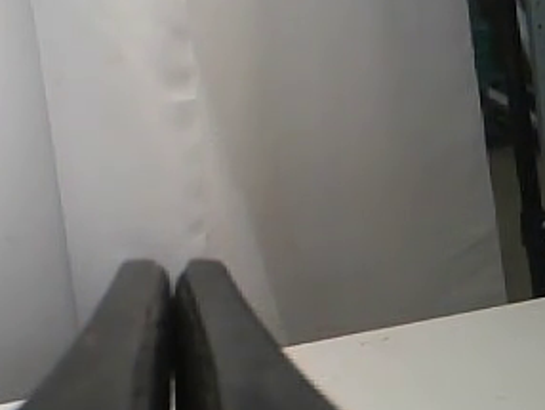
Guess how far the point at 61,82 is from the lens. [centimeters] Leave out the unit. 81.8
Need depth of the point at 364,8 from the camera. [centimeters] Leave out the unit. 92.9
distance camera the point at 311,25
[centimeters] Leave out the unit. 92.2
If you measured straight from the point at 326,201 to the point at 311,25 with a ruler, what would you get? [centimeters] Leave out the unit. 17.8
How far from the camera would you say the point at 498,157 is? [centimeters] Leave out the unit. 102.3
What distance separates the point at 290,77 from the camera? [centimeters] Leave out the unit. 92.9
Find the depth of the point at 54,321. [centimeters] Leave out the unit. 89.3
